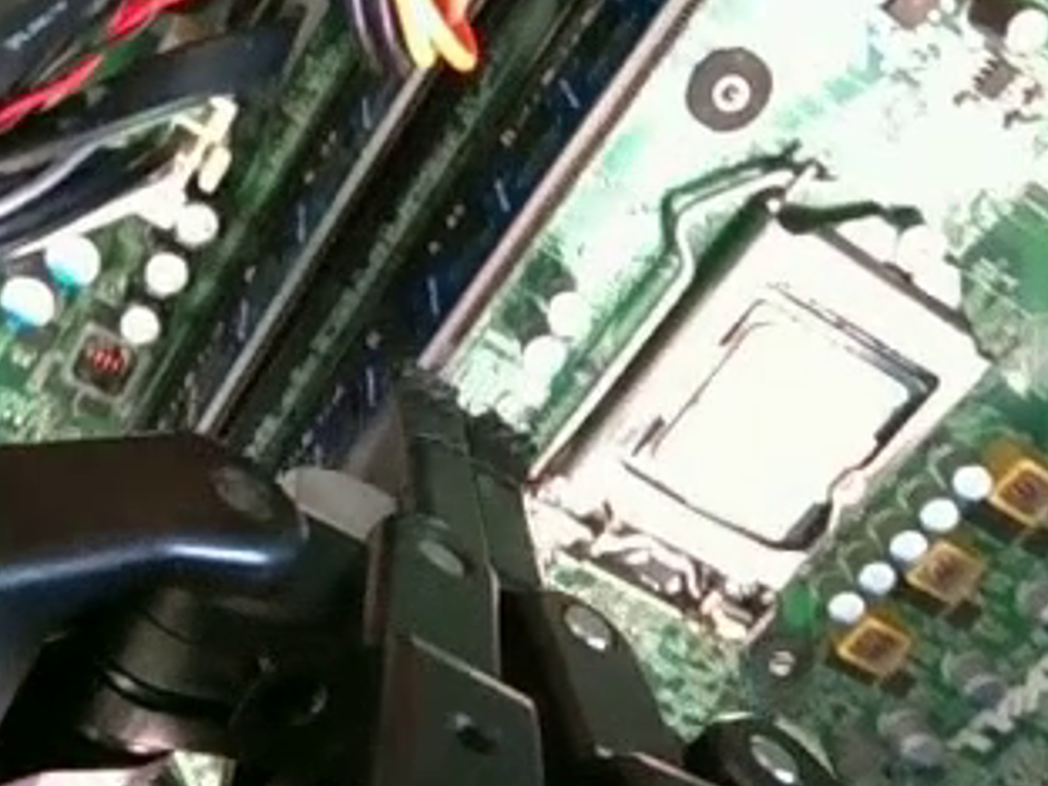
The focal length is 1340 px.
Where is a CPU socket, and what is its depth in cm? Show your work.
Pixel: (801, 364)
Endpoints: (653, 542), (889, 270)
Span in pixels = √((889 − 653)² + (542 − 270)²) = 360 px
True span ≈ 5.5 cm
Depth = focal length × true span ÷ span in pixels = 1340 × 5.5 ÷ 360 = 20.5 cm
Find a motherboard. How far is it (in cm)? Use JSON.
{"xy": [908, 226], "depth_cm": 19.5}
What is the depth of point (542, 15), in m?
0.176
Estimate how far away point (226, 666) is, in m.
0.111
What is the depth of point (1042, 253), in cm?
19.9
